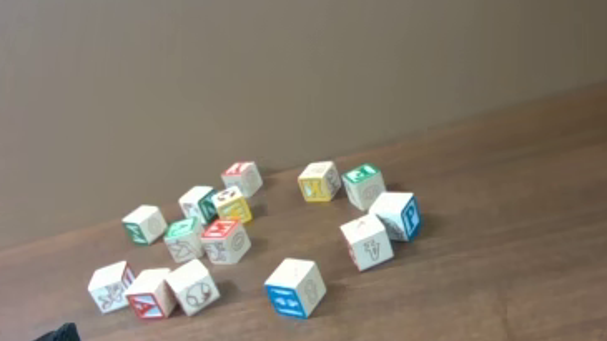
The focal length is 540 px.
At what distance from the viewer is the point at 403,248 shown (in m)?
0.433

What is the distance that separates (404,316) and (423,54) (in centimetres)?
31.9

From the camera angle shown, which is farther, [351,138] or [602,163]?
[351,138]

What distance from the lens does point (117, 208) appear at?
0.687m

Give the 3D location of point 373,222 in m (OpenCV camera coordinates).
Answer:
(0.056, 0.041, 0.427)

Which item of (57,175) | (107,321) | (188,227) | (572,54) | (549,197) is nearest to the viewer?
(549,197)

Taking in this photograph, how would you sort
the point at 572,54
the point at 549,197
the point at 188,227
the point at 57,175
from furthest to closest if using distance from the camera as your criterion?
1. the point at 57,175
2. the point at 572,54
3. the point at 188,227
4. the point at 549,197

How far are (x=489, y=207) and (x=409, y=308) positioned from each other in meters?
0.128

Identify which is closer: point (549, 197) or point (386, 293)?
point (386, 293)

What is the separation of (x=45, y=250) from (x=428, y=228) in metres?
0.471

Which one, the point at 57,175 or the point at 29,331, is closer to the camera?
the point at 29,331

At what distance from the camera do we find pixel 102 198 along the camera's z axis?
0.682 metres

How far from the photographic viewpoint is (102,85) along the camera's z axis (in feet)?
2.019

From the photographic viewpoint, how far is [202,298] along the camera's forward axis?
0.451 meters

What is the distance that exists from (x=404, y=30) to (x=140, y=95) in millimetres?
302

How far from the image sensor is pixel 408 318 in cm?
36.2

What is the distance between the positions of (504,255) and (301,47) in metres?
0.316

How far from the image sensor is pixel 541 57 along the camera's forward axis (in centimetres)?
57.4

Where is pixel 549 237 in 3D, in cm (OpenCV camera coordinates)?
(18.1, 4.9, 38.5)

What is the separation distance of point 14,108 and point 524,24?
1.890ft

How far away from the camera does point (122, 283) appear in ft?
1.596

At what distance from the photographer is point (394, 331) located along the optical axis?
0.356 meters

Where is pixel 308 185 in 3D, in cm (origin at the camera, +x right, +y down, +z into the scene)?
(0.6, 1.5, 54.8)
